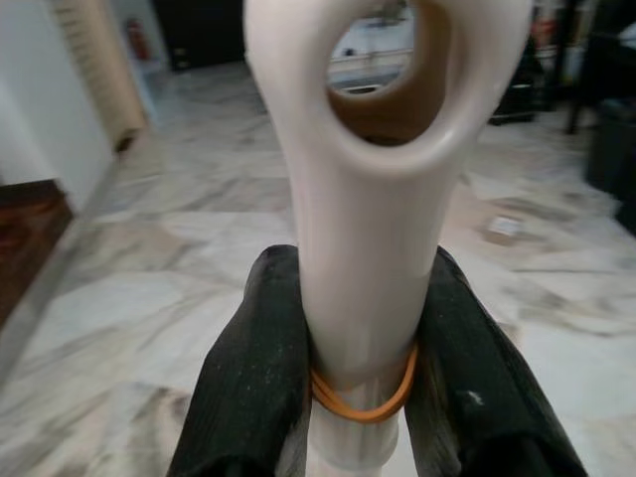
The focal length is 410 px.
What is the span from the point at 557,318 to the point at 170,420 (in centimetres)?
97.8

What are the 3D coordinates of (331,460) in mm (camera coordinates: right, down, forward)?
(2, 56, 101)

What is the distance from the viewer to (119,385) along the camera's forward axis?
3.312 ft

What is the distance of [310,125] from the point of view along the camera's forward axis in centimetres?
6.9

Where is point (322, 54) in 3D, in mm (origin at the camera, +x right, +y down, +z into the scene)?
(0, -29, 64)

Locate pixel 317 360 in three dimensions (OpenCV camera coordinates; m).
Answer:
(-0.001, 0.021, 0.069)

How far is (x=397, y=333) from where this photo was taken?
64mm

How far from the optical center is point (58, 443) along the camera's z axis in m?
0.907

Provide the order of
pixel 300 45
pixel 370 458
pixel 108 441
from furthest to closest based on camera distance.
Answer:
pixel 108 441
pixel 370 458
pixel 300 45

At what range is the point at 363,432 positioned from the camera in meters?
0.085

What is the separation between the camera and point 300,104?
0.067m

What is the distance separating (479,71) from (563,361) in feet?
3.495

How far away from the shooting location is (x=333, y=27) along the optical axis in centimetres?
6.2

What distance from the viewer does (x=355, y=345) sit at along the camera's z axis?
0.211 feet

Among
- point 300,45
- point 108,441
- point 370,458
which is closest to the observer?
point 300,45

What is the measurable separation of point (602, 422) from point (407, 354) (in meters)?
1.031

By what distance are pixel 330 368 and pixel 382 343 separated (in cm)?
1.0

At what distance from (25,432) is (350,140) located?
1202 millimetres

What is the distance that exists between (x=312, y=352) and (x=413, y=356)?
0.058 feet

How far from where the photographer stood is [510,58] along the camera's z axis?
2.69 inches

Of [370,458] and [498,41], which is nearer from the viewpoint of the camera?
[498,41]

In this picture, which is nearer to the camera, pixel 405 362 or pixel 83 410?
pixel 405 362

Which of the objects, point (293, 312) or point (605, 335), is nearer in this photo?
point (293, 312)
